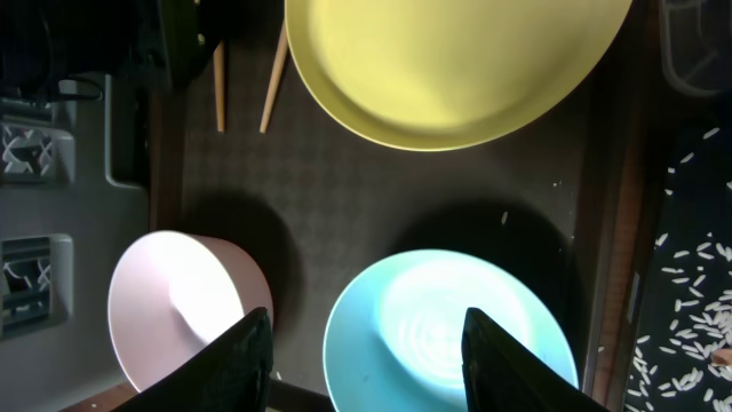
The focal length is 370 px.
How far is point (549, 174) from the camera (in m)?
0.20
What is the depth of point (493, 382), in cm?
7.3
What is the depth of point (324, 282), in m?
0.25
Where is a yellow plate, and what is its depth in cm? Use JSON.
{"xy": [432, 73], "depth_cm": 21.4}
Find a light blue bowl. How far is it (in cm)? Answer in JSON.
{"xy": [374, 381], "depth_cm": 21.5}
